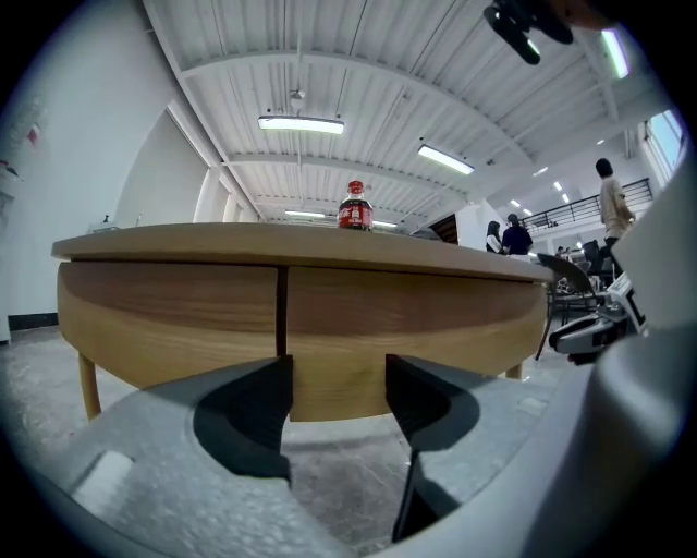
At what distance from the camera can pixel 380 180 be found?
3.547 meters

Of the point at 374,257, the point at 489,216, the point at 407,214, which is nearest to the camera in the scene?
the point at 374,257

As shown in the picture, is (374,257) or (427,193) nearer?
(374,257)

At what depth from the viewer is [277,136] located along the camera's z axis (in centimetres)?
224.6

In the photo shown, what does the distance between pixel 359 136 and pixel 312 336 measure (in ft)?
10.754

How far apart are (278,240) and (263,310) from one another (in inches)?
1.70

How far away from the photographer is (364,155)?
2764 mm

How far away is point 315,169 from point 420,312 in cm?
397.6

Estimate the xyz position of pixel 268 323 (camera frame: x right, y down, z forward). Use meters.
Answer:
(-0.045, 0.028, 0.091)

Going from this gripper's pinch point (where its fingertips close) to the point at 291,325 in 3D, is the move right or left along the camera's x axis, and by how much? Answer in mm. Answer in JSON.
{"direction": "left", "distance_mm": 40}

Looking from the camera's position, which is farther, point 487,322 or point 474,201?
point 474,201

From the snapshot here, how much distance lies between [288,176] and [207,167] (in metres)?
1.763

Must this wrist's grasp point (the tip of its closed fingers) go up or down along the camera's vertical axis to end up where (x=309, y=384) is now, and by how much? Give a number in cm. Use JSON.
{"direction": "down", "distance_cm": 2.0}

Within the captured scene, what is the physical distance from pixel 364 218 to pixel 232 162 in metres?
3.799

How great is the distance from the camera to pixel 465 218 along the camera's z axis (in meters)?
3.764

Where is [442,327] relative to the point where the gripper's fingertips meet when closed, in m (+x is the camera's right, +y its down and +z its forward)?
(0.068, -0.013, 0.004)

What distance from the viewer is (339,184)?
150.34 inches

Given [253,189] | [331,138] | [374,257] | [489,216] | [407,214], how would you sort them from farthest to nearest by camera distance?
[407,214] → [253,189] → [489,216] → [331,138] → [374,257]

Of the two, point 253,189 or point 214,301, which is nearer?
point 214,301

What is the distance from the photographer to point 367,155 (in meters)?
2.749

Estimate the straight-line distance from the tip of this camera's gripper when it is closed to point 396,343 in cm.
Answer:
3.2

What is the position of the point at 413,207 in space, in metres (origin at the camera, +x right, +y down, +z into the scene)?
(2.153, -2.158, 4.726)

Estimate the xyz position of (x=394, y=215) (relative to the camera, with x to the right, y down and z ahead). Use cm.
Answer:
(166.5, -203.2, 515.6)

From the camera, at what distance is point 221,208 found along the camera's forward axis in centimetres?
307.2

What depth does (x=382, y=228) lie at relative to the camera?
571.8 centimetres

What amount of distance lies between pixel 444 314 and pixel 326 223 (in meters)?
5.798

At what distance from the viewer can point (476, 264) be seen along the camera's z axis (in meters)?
0.095
